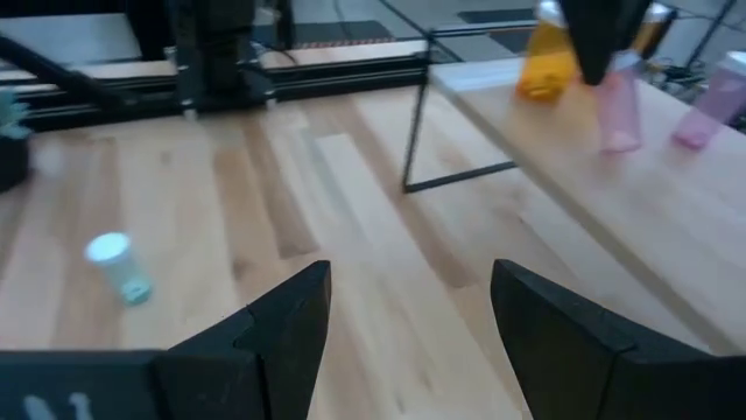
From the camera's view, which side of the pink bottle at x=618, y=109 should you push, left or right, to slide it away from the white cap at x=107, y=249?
left
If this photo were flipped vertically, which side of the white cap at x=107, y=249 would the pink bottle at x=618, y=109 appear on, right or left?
right
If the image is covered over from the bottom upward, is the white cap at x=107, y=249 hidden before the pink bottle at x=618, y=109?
yes
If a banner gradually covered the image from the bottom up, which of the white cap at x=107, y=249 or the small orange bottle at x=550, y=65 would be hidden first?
the white cap
